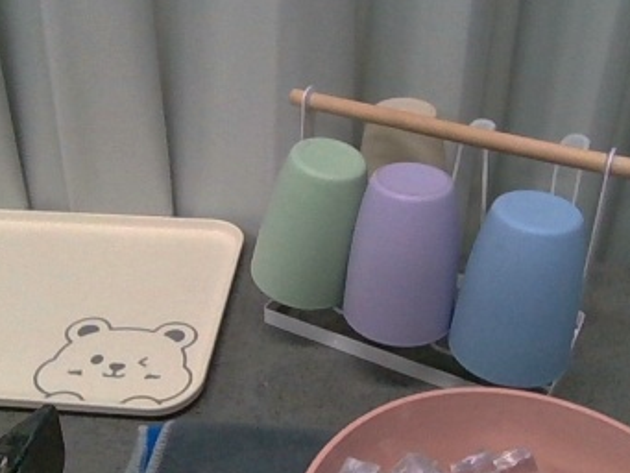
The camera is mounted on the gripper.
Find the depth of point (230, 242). 70.8 centimetres.
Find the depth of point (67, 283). 64.2 centimetres.
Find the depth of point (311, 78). 64.1 centimetres.
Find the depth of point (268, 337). 58.9 centimetres.
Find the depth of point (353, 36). 64.2 centimetres.
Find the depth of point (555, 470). 38.4 centimetres.
